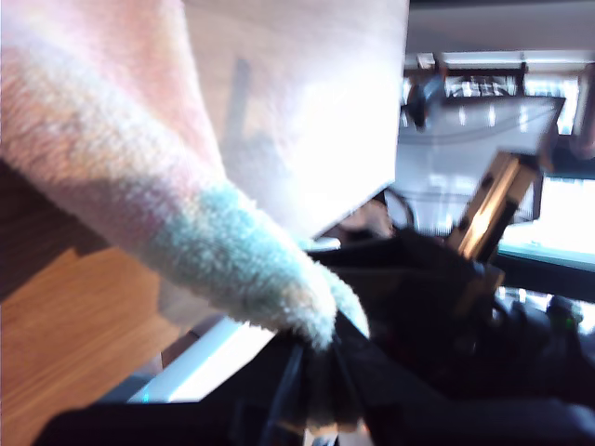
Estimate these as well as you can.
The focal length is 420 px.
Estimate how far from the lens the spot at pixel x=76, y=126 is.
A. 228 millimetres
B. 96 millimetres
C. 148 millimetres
B.
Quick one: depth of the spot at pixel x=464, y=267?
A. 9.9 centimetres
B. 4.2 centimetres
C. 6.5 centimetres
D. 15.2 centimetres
D.
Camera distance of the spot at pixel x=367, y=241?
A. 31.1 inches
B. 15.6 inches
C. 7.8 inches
C.
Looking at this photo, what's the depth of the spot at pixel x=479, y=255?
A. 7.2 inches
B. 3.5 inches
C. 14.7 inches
A.
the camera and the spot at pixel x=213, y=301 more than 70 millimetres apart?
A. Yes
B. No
A.
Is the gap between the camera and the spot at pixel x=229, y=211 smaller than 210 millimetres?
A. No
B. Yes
B.
